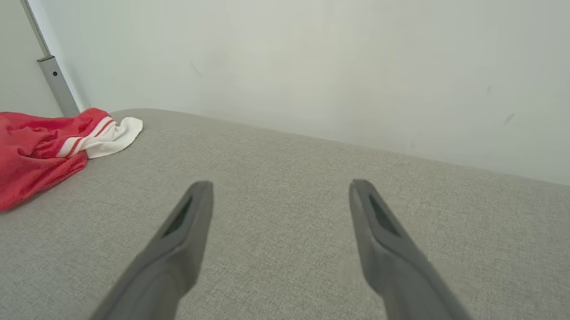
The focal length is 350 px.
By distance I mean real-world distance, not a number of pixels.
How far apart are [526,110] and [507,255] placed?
264 millimetres

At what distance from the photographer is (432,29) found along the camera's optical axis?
42.8 centimetres

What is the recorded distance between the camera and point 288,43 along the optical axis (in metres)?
0.546

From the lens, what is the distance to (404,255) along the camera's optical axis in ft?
0.255

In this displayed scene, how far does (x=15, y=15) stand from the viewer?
80.9 cm

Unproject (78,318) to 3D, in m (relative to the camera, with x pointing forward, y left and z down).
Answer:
(0.233, 0.140, 0.107)

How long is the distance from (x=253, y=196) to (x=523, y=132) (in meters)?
0.359

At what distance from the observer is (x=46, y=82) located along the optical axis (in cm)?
89.6

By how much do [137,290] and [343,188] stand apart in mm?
266

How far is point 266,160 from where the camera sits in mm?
377

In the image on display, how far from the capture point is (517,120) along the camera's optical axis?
428 millimetres

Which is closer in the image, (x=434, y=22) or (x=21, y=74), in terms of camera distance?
(x=434, y=22)

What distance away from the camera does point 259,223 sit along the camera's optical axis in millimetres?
287

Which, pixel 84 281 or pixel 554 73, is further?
pixel 554 73

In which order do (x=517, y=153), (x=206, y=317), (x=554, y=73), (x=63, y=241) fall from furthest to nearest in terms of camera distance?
(x=517, y=153) → (x=554, y=73) → (x=63, y=241) → (x=206, y=317)

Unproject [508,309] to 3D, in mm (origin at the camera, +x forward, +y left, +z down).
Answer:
(204, -135, 90)

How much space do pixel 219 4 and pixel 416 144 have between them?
396 mm

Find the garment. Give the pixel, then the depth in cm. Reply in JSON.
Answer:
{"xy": [5, 157], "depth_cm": 33.7}
